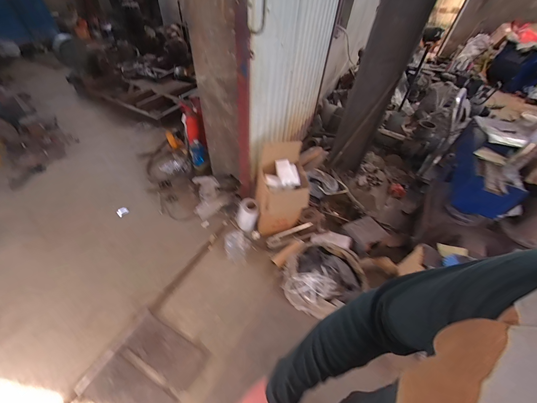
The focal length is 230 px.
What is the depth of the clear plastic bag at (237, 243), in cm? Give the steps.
Edge pixels: (237, 229), (237, 262)
Real span ≈ 23.2 cm
Span in pixels = 262 − 229 = 33 px
Distance = focal length × real span ÷ span in pixels = 230 × 23.2 ÷ 33 = 161.7 cm
